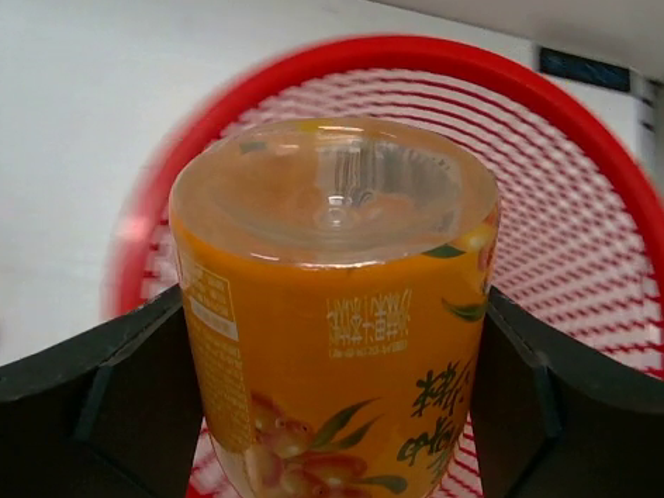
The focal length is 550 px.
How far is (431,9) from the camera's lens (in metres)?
0.585

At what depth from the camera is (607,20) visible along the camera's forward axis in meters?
0.573

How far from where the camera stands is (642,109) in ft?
2.032

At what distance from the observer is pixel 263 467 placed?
11.4 centimetres

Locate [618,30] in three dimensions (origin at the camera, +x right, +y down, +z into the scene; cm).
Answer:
(31.8, -24.3, 58.1)

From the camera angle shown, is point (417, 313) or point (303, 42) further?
point (303, 42)

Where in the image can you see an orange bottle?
(335, 260)

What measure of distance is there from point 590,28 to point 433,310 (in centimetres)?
61.2

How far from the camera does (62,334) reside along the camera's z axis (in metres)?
0.422

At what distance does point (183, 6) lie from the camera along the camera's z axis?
0.509 m

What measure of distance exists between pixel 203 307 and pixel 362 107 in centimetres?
22.5

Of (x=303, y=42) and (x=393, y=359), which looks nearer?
(x=393, y=359)

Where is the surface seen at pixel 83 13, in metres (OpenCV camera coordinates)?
(-0.223, -0.212, 0.497)

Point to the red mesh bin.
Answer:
(595, 137)

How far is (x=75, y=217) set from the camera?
0.446 m

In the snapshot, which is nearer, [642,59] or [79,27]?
[79,27]

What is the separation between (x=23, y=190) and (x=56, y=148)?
1.70 inches

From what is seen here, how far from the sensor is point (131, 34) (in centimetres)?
49.6

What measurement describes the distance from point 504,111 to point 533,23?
1.136 feet
